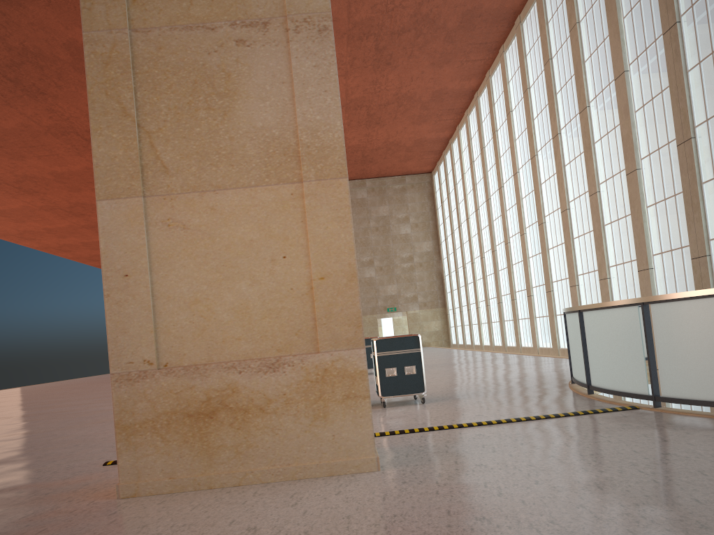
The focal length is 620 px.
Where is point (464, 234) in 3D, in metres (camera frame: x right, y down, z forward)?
(8.81, -2.68, 50.76)

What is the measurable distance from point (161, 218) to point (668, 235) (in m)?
17.9

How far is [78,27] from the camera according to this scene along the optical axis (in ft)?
97.7

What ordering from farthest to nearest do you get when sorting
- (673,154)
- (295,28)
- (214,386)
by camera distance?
1. (673,154)
2. (295,28)
3. (214,386)

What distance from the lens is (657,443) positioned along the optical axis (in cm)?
715

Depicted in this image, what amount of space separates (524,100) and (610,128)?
32.3 feet

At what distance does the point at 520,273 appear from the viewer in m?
36.6

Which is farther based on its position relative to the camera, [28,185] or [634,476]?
[28,185]

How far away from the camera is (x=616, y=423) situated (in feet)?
28.5

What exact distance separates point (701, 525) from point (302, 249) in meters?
4.89

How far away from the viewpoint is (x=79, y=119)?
4054 cm

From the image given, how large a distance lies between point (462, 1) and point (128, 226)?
27729 millimetres

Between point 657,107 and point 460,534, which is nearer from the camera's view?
point 460,534

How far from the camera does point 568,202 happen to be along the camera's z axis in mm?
28380

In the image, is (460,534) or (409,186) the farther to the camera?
(409,186)

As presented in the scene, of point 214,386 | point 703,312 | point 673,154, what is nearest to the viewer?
point 214,386

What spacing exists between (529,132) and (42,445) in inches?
1081

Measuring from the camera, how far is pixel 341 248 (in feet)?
24.5

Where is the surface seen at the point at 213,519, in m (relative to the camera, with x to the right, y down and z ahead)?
(-1.37, 2.40, 5.76)

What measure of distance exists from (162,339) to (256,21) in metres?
4.03

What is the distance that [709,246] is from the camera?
18.1 m

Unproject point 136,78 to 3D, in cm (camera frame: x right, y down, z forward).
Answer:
(-267, -228, 765)

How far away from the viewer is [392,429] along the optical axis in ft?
33.3
